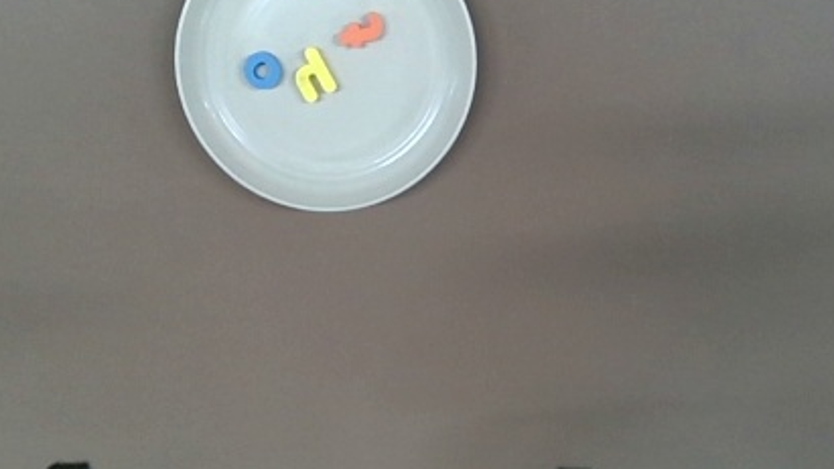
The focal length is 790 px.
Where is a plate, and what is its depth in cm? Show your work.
Location: (325, 45)
Edges: (175, 59), (475, 59)
Span in pixels = 475 - 175 = 300 px
Actual span ~ 19.9 cm
Depth = focal length * actual span / span in pixels = 790 * 19.9 / 300 = 52.4 cm
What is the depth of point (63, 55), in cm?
54.0
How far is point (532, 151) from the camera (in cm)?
56.1
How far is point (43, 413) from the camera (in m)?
0.621
